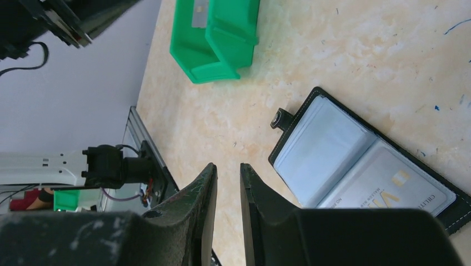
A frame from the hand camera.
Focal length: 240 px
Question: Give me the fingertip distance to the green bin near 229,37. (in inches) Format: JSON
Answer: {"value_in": 8.4}

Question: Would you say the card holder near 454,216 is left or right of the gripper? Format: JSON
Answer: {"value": "right"}

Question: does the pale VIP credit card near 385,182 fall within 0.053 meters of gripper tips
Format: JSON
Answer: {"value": false}

